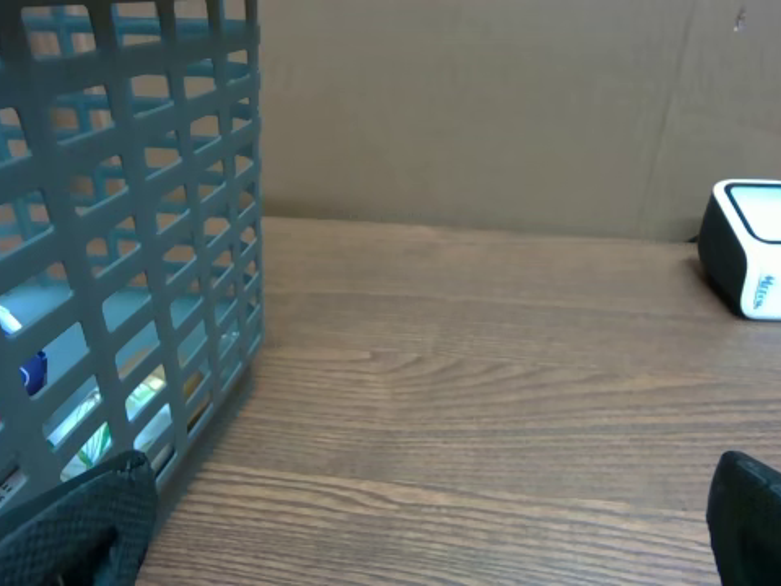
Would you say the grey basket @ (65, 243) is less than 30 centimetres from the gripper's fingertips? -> yes
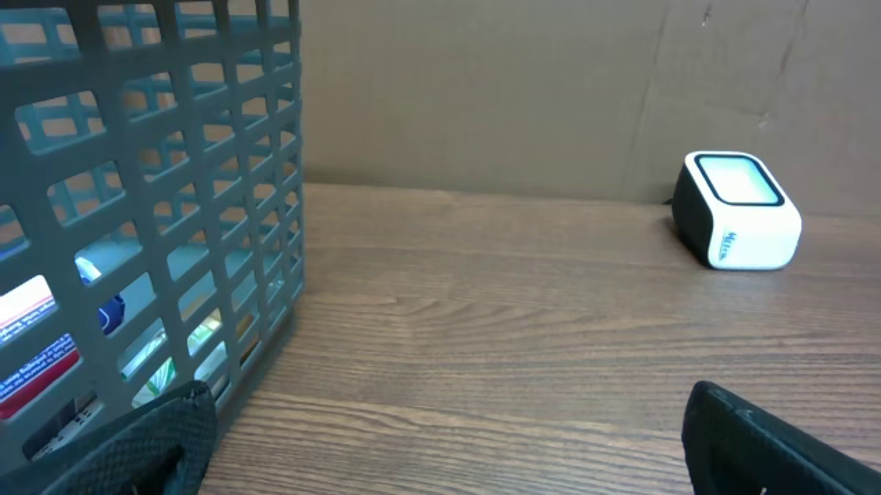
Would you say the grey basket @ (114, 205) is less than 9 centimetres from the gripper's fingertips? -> no
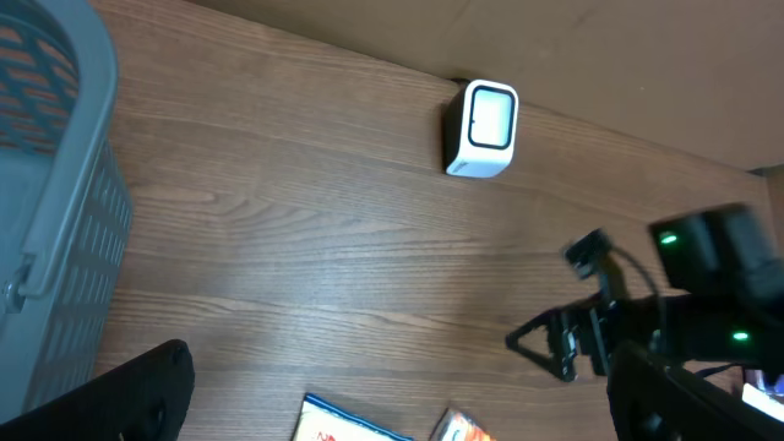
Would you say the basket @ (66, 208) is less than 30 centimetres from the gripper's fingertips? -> yes
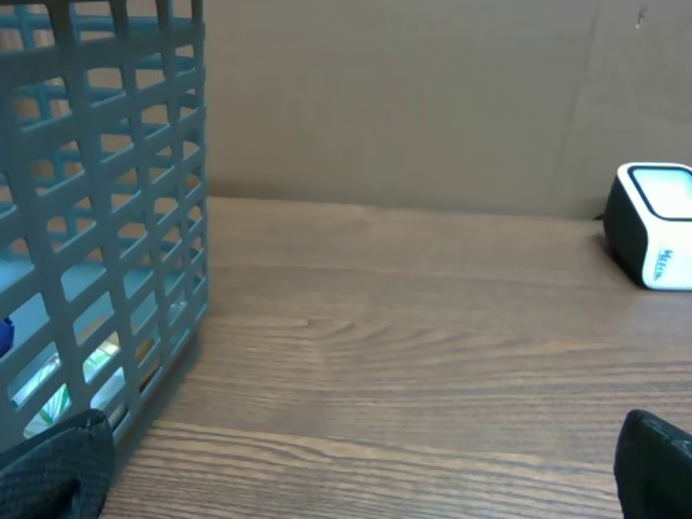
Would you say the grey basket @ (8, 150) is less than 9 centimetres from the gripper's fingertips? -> no
